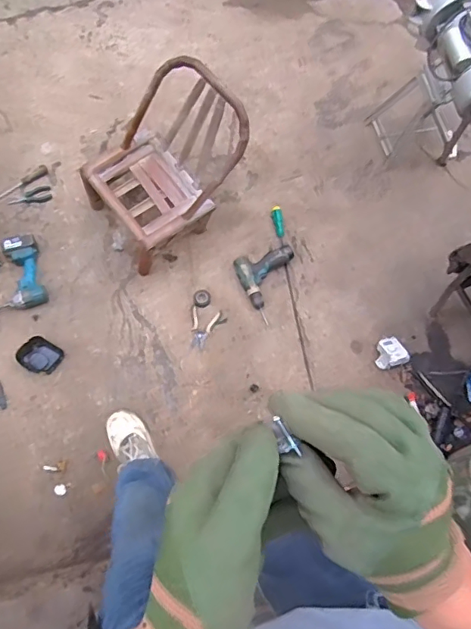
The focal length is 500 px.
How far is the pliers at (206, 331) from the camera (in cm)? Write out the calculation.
Opposite edges: (195, 306), (195, 348)
Physical size across the line of sight ≈ 13.4 cm
Size in the image = 348 - 306 = 42 px
Distance from the camera = focal length * physical size / size in the image = 500 * 13.4 / 42 = 159.5 cm
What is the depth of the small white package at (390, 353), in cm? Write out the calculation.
Opposite edges: (375, 359), (410, 359)
Physical size across the line of sight ≈ 10.4 cm
Size in the image = 410 - 375 = 35 px
Distance from the camera = focal length * physical size / size in the image = 500 * 10.4 / 35 = 148.6 cm
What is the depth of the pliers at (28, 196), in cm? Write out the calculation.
Opposite edges: (8, 202), (52, 195)
Physical size across the line of sight ≈ 15.9 cm
Size in the image = sqrt((52 - 8)^2 + (202 - 195)^2) = 45 px
Distance from the camera = focal length * physical size / size in the image = 500 * 15.9 / 45 = 176.7 cm
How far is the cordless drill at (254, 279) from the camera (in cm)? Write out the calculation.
Opposite edges: (288, 244), (252, 305)
Physical size across the line of sight ≈ 23.2 cm
Size in the image = sqrt((288 - 252)^2 + (305 - 244)^2) = 71 px
Distance from the camera = focal length * physical size / size in the image = 500 * 23.2 / 71 = 163.4 cm
